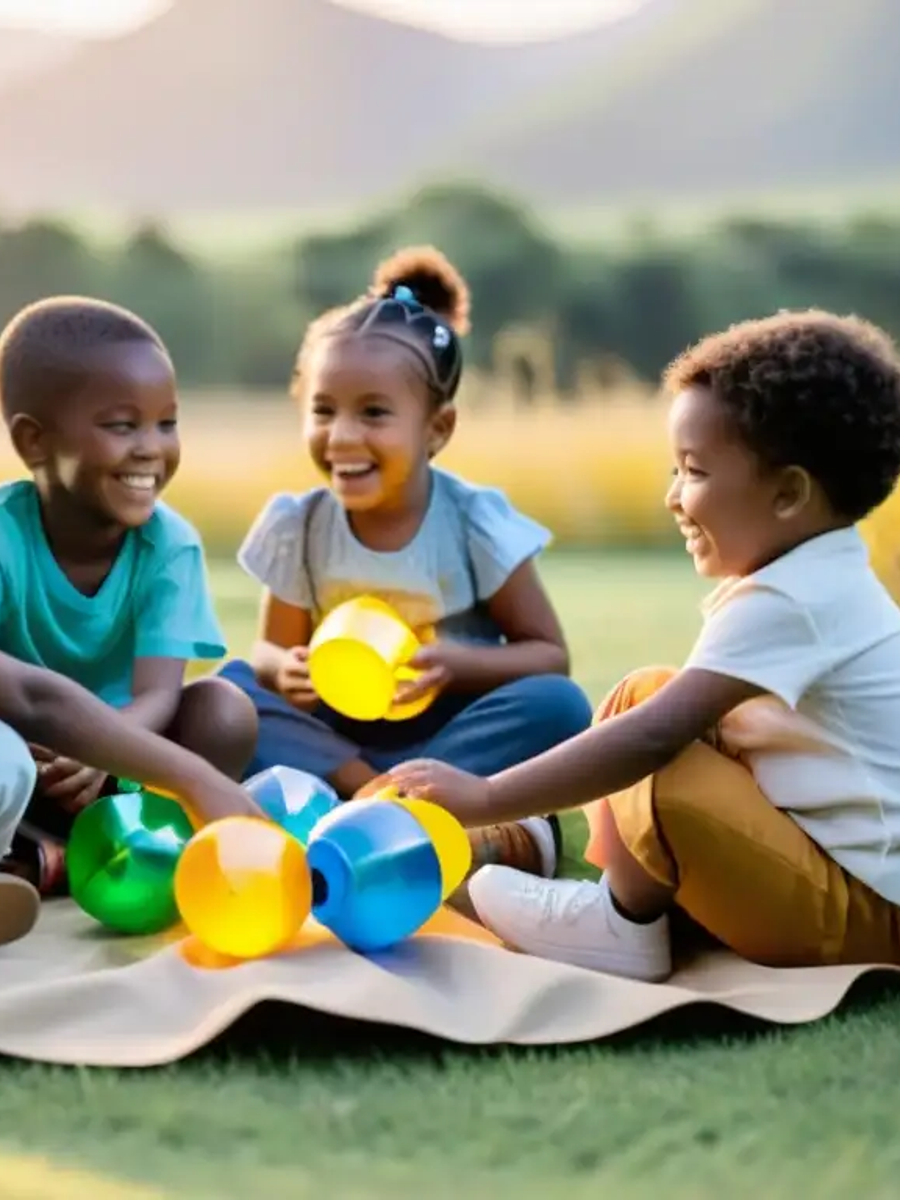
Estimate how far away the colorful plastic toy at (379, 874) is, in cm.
250.4
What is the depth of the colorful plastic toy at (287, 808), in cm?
303.1
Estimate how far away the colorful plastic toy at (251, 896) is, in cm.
244.9
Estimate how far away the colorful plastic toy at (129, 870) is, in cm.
274.8
